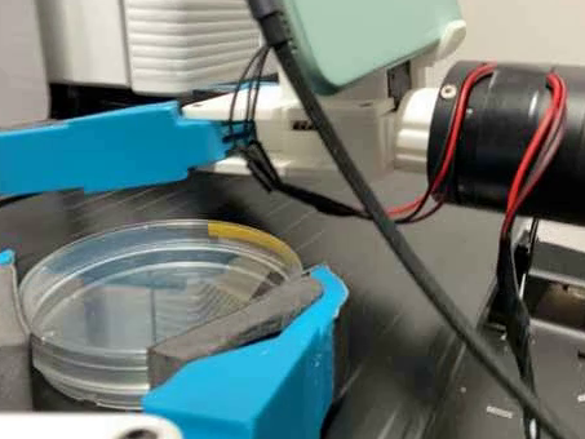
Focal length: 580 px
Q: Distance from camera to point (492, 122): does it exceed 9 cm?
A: Yes.
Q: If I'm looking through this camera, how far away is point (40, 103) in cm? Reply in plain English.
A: About 37.9 cm from the camera.
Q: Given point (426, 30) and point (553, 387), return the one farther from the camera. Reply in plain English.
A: I think point (553, 387).
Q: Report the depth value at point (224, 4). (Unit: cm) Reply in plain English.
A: 41.0 cm, roughly.
